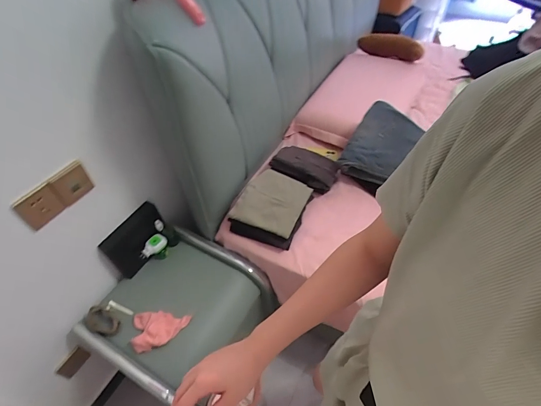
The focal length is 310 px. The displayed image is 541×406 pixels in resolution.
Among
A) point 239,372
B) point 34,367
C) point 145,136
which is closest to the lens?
point 239,372

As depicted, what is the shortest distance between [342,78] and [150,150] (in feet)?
2.996

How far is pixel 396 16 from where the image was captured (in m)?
1.967

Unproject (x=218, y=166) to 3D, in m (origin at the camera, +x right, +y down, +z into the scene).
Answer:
(-0.185, -0.128, 1.084)

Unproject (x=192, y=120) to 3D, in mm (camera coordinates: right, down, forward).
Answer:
(-221, -231, 865)

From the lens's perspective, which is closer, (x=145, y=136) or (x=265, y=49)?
(x=145, y=136)

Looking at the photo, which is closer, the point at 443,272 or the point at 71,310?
the point at 443,272

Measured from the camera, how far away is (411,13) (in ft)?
6.699

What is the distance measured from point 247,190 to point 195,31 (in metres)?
0.469

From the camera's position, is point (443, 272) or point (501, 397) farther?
point (443, 272)

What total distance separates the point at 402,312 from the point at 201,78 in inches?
25.92

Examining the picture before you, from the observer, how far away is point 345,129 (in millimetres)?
1429

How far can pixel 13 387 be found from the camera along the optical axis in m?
0.901

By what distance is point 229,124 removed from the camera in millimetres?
981

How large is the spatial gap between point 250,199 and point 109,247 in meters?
0.462

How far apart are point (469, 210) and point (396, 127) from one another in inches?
35.13

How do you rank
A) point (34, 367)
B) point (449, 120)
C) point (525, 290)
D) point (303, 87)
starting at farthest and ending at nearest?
point (303, 87)
point (34, 367)
point (449, 120)
point (525, 290)

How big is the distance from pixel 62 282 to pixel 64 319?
131 mm

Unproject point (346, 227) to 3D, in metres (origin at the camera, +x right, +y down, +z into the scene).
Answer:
(0.251, 0.082, 1.010)

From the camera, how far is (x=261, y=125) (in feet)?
4.710

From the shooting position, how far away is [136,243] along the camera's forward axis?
1.009m

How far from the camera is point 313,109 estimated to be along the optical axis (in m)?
1.301

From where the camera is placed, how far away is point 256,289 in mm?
1038
